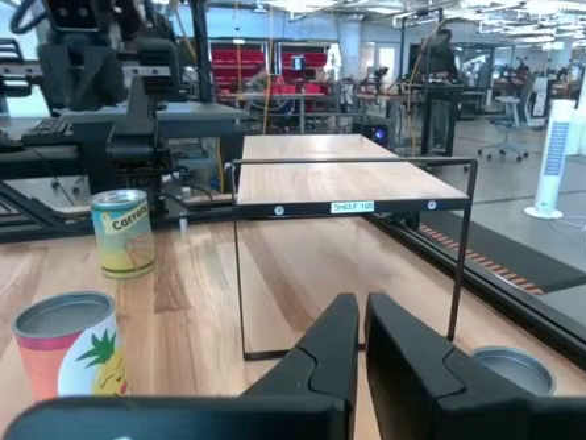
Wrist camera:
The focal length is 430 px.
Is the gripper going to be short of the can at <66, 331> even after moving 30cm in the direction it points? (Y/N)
N
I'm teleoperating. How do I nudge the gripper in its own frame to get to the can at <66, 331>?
19.1cm left, then 11.0cm down, then 16.3cm forward
